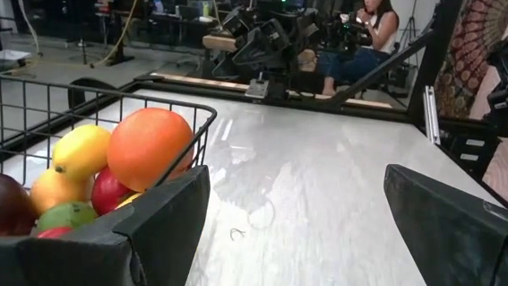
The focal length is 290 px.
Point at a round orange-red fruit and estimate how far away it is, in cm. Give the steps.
Position in the image: (151, 136)
Endpoints: (116, 177), (172, 112)
Size in the image = sqrt((172 - 116)^2 + (177 - 112)^2) = 86 px
True size ≈ 7.1 cm
Depth = focal length * true size / size in the image = 290 * 7.1 / 86 = 23.9 cm
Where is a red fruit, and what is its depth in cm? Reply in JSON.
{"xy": [111, 193], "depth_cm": 26.3}
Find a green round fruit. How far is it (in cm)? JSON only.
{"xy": [73, 214], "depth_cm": 22.7}
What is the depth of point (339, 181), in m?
0.443
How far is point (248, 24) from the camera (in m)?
0.577
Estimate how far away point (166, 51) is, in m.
4.542
